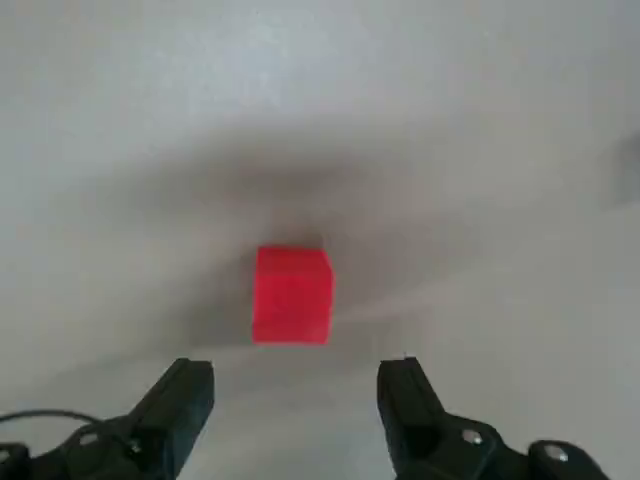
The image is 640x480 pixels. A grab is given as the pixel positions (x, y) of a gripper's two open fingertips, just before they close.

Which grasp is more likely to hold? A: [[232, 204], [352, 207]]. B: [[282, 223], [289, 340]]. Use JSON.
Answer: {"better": "B", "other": "misses"}

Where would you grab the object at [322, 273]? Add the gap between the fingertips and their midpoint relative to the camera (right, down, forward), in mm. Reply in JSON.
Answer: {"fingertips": [[233, 284], [346, 285]], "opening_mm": 56, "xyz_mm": [-16, 20, 191]}

